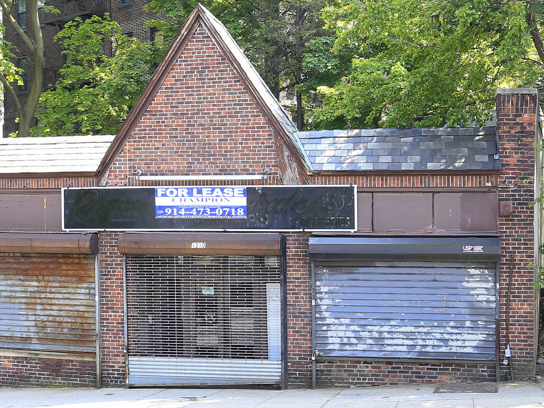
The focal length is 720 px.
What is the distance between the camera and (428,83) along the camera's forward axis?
17076 millimetres

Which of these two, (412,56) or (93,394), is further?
(412,56)

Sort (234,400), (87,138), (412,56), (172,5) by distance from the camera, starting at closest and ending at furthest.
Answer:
(234,400), (87,138), (412,56), (172,5)

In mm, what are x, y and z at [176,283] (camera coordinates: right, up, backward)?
(-1829, -1525, -13675)

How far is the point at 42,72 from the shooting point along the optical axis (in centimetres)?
2852

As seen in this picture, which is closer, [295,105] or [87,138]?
[87,138]

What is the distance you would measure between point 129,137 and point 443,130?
5797mm

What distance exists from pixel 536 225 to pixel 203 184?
653 cm

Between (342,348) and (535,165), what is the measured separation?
4763 millimetres

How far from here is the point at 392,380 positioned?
13.1 metres

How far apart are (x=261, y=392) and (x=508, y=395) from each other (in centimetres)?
403

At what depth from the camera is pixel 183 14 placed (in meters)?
23.9

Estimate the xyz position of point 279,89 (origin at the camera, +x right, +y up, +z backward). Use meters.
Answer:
(0.23, 3.72, -23.60)

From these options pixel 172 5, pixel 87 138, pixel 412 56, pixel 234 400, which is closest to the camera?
pixel 234 400

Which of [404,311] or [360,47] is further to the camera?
[360,47]

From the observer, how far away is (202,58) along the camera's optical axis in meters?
13.5

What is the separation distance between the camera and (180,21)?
24.8 meters

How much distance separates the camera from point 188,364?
13558 mm

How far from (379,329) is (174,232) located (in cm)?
410

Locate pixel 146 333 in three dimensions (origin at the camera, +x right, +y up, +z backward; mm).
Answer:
(-2418, -2494, -13730)

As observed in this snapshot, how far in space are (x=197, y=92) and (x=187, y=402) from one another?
18.5 ft

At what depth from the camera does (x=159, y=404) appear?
467 inches

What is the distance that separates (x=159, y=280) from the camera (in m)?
13.7
